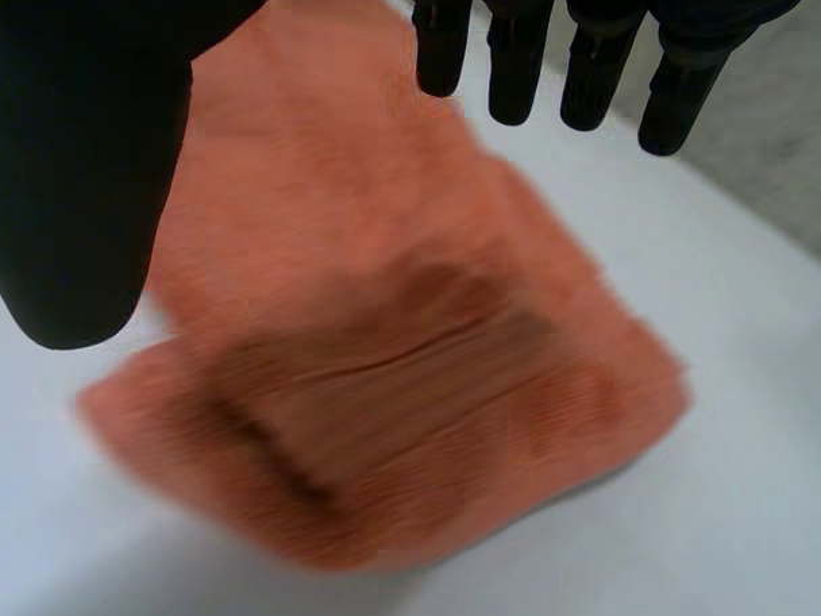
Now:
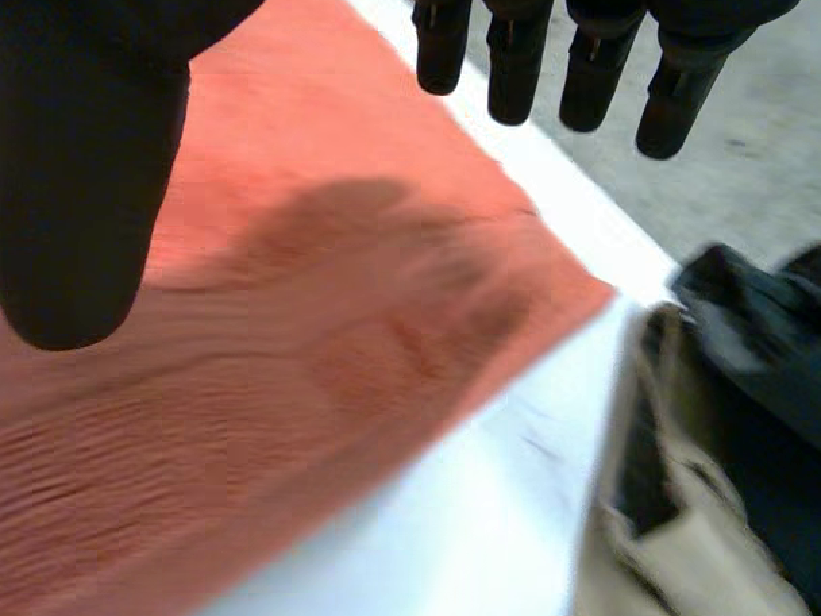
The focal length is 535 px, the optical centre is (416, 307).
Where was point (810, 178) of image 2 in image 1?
out of view
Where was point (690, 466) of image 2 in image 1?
out of view
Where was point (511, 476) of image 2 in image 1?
out of view
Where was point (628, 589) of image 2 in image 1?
out of view
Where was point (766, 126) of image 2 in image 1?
out of view
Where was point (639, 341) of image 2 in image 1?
out of view
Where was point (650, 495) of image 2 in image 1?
out of view
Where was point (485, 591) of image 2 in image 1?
out of view
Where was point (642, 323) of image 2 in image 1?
out of view
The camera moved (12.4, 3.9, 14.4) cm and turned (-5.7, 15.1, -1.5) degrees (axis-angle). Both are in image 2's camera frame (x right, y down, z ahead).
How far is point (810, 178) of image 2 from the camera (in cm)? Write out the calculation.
Same point in image 1: out of view, so can't triangulate
Depth ~ 44.7 cm
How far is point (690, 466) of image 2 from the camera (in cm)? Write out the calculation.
Same point in image 1: out of view, so can't triangulate
Depth ~ 17.0 cm
